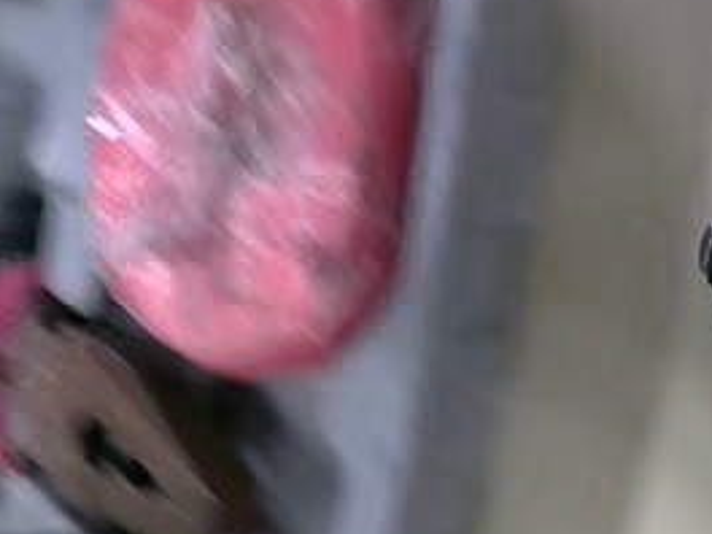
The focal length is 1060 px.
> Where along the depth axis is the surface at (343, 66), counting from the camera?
10.1 centimeters.
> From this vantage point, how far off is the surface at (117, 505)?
14.3 centimeters.
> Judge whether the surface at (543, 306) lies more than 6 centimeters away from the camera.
Yep.
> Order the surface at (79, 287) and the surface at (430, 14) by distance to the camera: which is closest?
The surface at (430, 14).
